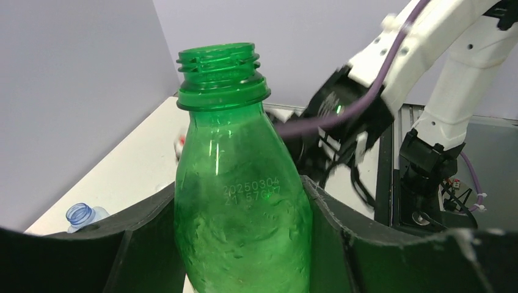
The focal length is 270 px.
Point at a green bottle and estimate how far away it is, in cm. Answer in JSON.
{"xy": [243, 216], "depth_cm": 8.8}
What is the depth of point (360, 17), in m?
0.65
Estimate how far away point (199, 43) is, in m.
0.85
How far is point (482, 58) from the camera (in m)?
0.33
